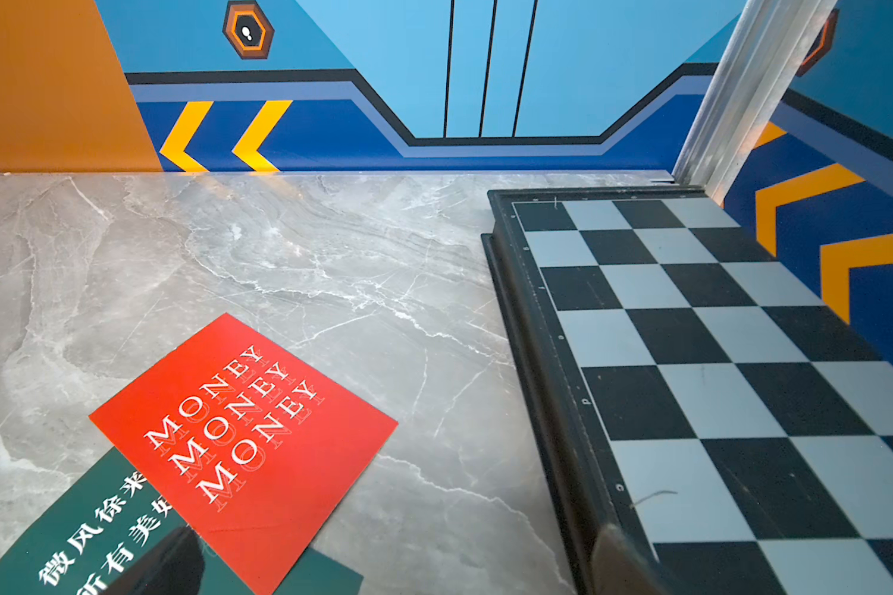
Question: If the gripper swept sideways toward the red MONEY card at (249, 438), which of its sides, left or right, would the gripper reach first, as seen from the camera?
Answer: Right

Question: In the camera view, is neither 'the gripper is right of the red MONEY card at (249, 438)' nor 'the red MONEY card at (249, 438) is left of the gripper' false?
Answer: Yes

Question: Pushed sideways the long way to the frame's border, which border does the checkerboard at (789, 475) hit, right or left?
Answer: Left

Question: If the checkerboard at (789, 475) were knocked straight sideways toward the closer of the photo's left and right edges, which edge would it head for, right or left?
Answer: Right

